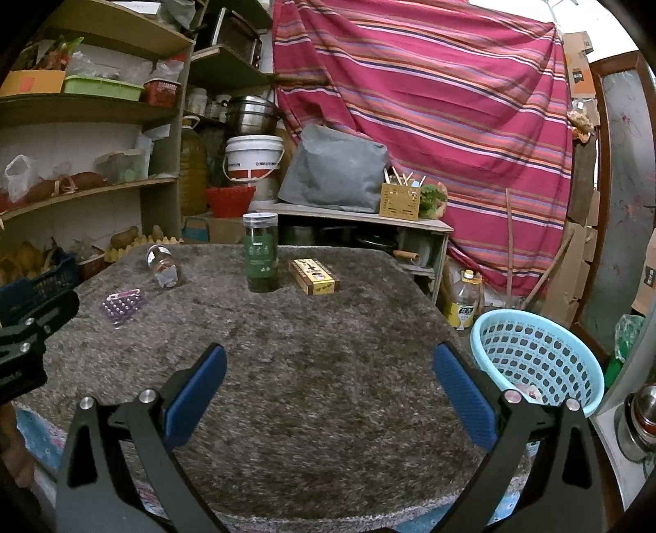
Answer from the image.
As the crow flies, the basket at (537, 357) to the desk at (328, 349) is 15.6 in.
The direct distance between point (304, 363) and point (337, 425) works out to 3.4 in.
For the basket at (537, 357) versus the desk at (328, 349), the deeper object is the basket.
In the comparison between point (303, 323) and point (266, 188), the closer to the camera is point (303, 323).
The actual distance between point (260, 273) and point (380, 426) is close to 11.8 in.
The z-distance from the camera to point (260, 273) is 16.0 in.
